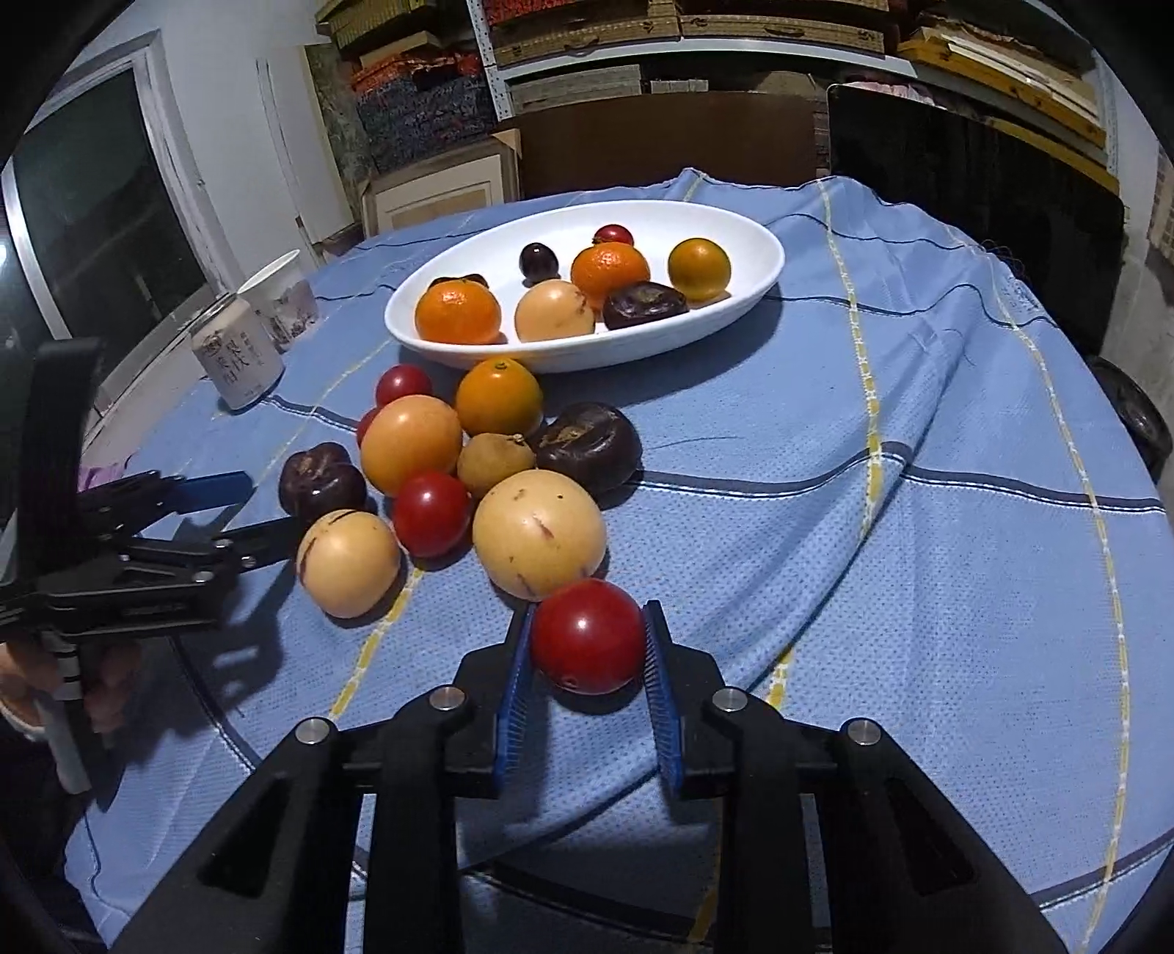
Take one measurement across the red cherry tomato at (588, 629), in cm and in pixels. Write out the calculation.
Physical size ≈ 3.0 cm
Edge pixels: (588, 578), (588, 694)
Apparent size = 694 - 578 = 116 px
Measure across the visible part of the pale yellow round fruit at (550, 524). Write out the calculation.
Physical size ≈ 3.9 cm
Edge pixels: (480, 560), (595, 503)
Apparent size = √((595 - 480)² + (560 - 503)²) = 128 px
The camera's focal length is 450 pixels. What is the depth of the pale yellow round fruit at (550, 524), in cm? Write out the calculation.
Distance from the camera = focal length · physical size / apparent size = 450 · 3.9 / 128 = 13.7 cm
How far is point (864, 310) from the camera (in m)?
0.23
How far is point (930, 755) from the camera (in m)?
0.09
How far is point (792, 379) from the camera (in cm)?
19.6
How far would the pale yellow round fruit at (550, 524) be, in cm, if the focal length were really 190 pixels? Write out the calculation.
Distance from the camera = focal length · physical size / apparent size = 190 · 3.9 / 128 = 5.8 cm
